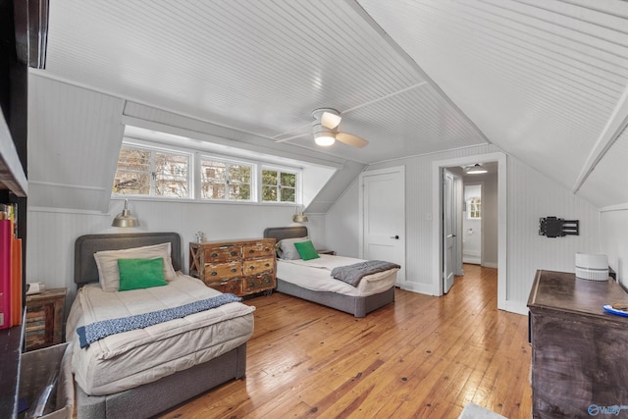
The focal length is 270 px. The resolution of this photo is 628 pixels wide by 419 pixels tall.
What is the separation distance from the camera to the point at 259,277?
14.0ft

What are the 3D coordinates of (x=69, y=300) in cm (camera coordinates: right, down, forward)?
(-273, 102, 306)

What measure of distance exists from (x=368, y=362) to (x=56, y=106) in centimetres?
350

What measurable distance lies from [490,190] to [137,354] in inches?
312

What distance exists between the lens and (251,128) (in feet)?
11.3

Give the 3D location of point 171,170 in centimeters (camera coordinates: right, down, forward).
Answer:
(-203, -56, 390)

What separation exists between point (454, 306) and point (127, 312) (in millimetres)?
4029

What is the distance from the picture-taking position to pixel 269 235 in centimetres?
495

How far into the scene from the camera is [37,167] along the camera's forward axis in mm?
2613

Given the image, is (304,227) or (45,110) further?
(304,227)

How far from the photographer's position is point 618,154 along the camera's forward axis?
3.59 feet

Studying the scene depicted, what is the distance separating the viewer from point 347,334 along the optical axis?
10.1ft

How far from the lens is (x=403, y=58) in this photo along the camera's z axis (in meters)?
1.85

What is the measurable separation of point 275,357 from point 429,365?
140 cm

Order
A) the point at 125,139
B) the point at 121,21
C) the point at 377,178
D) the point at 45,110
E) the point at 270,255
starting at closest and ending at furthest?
1. the point at 121,21
2. the point at 45,110
3. the point at 125,139
4. the point at 270,255
5. the point at 377,178

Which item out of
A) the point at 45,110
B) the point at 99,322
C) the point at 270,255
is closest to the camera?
the point at 99,322

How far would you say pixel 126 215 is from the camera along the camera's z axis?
10.1ft

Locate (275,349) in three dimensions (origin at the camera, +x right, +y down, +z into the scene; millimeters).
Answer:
(-383, 1388, 2715)

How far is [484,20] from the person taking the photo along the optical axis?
83cm

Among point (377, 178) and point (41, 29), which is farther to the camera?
point (377, 178)

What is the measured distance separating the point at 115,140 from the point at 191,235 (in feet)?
5.39

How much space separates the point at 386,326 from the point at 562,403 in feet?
6.30

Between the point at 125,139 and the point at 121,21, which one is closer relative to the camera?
the point at 121,21
